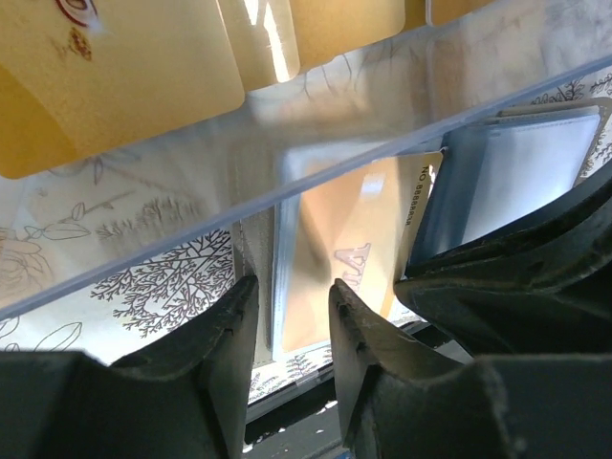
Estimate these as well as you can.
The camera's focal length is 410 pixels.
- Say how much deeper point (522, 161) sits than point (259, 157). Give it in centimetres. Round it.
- 3 centimetres
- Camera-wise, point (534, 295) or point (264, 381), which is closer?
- point (534, 295)
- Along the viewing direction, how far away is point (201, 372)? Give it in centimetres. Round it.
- 6 centimetres
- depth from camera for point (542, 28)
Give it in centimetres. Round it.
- 15 centimetres
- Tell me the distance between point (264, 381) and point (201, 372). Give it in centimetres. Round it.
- 13 centimetres
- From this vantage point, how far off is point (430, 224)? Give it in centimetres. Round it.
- 16 centimetres
